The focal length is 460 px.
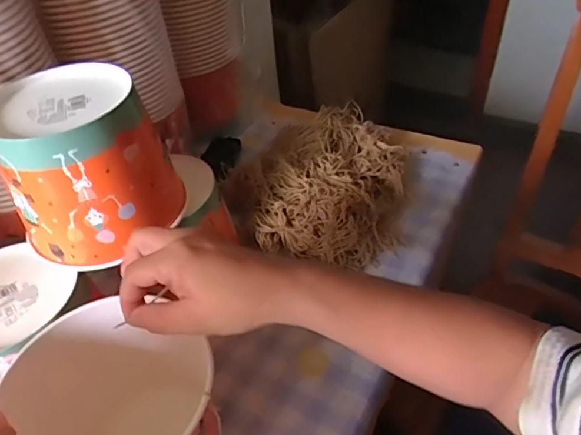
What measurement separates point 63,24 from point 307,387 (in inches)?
18.74

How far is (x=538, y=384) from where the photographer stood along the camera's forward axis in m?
0.31

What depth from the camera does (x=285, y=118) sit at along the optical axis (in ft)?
2.86

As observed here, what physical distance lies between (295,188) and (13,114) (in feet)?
1.08

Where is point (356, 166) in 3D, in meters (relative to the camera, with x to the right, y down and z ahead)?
(0.096, -0.075, 0.677)

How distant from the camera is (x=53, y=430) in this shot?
0.43m

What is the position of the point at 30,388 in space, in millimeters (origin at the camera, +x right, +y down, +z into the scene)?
(-239, 157, 426)

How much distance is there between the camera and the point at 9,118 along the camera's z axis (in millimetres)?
408

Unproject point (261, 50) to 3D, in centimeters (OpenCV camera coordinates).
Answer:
(-7.6, -43.1, 119.7)

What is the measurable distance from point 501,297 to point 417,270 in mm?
535

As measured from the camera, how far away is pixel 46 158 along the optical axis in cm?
36.9

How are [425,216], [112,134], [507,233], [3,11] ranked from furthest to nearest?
1. [507,233]
2. [425,216]
3. [3,11]
4. [112,134]

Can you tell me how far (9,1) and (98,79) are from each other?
0.11 meters

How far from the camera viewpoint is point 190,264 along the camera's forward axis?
1.002ft

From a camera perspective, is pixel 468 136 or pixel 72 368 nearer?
pixel 72 368

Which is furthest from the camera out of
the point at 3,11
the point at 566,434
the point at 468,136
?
the point at 468,136

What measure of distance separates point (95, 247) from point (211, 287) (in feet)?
0.58

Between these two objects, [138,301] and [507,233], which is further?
[507,233]

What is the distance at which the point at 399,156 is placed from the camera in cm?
69.4

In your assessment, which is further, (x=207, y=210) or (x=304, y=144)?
(x=304, y=144)

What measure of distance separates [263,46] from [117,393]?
963 millimetres

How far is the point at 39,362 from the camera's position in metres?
0.43

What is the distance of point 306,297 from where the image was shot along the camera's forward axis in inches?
12.29
